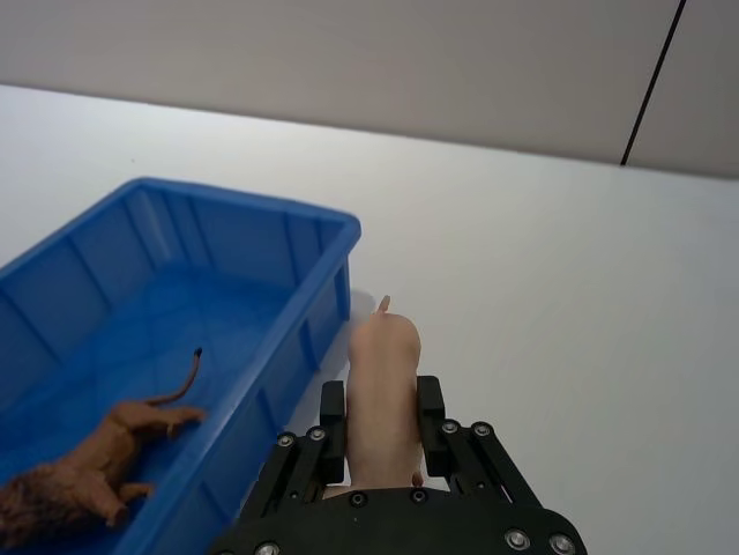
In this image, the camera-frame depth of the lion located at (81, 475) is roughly 203 mm.
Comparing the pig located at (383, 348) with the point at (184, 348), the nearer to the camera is the pig located at (383, 348).
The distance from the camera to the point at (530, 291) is 334 mm.
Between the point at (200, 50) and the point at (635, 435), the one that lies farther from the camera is the point at (200, 50).
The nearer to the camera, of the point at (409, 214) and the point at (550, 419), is the point at (550, 419).
